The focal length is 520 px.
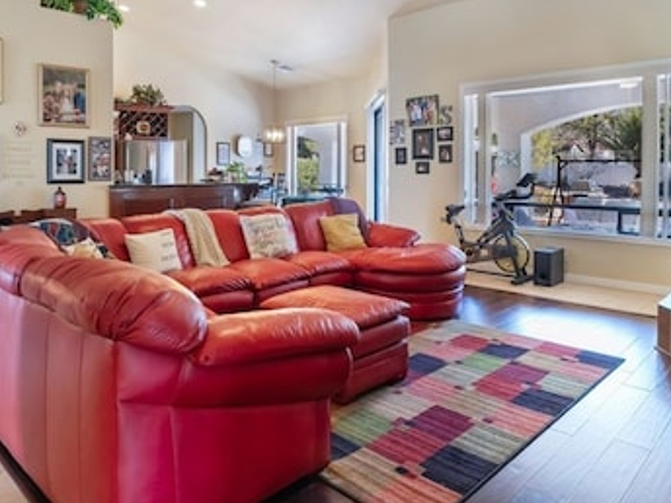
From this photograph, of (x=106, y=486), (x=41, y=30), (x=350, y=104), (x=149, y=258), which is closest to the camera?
(x=106, y=486)

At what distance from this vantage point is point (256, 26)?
7.84 m

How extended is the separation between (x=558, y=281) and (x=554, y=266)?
20cm

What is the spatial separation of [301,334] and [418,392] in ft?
4.79

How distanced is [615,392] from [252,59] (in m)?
8.09

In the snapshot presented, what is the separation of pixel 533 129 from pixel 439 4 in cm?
201

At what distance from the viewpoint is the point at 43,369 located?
188 cm

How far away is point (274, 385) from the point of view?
181 centimetres

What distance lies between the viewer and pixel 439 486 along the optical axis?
2.23 metres

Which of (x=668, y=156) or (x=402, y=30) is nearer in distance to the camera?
(x=668, y=156)

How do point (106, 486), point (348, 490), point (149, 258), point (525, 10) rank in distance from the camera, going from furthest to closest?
1. point (525, 10)
2. point (149, 258)
3. point (348, 490)
4. point (106, 486)

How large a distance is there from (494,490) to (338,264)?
8.44ft

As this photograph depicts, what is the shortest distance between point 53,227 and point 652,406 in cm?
352

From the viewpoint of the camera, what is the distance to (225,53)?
9.10 m

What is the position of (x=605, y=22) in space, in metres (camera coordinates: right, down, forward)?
(2.84, -2.44, 5.46)

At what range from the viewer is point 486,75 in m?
6.35

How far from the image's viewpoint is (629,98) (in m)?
5.62

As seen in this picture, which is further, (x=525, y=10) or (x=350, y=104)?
(x=350, y=104)

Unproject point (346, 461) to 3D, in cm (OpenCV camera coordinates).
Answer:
(4, 89, 238)

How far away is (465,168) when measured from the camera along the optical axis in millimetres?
6687

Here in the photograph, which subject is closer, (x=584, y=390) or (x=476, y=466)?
(x=476, y=466)

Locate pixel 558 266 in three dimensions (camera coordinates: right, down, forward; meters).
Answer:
(2.43, 0.13, 5.95)

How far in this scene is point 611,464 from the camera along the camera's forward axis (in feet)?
8.02
